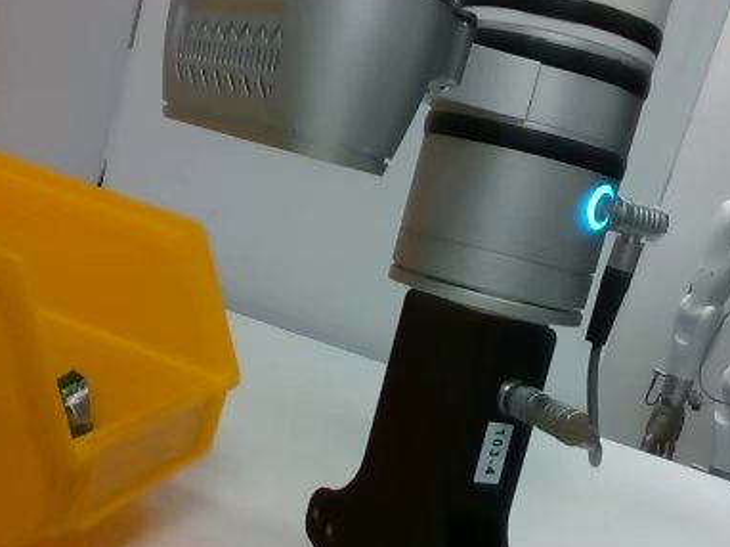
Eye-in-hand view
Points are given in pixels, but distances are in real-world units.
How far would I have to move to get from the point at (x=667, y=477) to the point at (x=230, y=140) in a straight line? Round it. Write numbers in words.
thirty-nine centimetres
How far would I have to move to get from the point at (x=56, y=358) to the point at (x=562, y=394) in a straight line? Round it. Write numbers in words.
forty-one centimetres
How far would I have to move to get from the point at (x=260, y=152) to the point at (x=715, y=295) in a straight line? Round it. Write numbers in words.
one hundred sixty-seven centimetres
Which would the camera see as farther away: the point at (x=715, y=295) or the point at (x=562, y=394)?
the point at (x=715, y=295)
